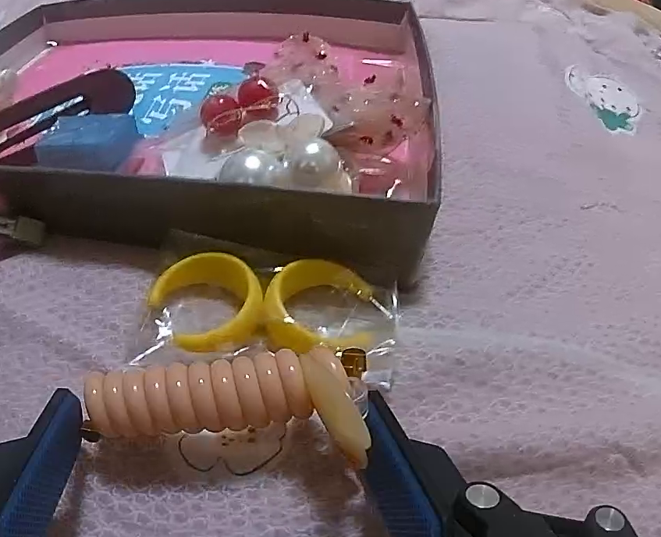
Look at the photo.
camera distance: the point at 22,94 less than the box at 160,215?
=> No
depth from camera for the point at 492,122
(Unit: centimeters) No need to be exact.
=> Approximately 25 centimeters
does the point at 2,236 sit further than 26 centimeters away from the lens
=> No
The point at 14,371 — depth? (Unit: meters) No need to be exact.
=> Approximately 0.13 meters
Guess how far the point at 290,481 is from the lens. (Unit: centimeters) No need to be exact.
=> Approximately 11 centimeters
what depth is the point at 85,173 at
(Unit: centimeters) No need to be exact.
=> Approximately 15 centimeters
